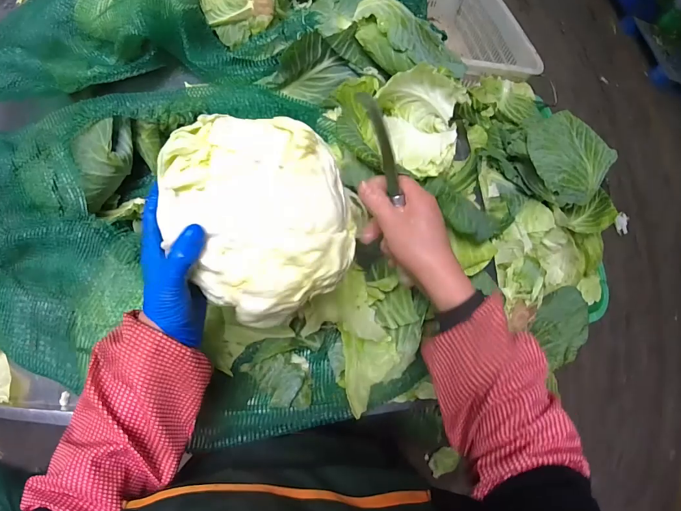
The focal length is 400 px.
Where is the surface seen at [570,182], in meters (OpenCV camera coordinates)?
(0.418, -0.128, 0.618)

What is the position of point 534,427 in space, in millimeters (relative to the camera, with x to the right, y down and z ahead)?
(177, 144, 296)

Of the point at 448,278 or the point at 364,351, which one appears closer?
the point at 448,278

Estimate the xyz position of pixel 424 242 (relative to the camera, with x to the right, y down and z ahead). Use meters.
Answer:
(0.080, -0.012, 0.371)

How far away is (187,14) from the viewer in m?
0.517

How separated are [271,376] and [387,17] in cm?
52.8

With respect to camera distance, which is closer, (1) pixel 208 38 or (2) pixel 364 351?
(2) pixel 364 351

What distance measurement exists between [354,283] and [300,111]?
0.812 feet

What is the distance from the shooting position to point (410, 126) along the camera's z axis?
1.780ft

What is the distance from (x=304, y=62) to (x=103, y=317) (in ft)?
1.515

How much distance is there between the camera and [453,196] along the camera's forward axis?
42.7cm

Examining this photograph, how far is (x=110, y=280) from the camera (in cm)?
40.7

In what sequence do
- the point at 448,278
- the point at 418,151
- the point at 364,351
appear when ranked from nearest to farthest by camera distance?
the point at 448,278 < the point at 364,351 < the point at 418,151

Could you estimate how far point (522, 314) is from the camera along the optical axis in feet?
2.166

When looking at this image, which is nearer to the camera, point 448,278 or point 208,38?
point 448,278

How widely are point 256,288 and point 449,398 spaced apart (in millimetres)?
208

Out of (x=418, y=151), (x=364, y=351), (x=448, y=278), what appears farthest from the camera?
(x=418, y=151)

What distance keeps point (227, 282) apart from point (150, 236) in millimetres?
84

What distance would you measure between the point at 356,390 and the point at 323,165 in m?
0.262

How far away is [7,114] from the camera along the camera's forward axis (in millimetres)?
549

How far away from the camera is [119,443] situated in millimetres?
256

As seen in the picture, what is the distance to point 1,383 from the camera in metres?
0.428

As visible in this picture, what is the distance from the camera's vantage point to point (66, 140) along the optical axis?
406 mm
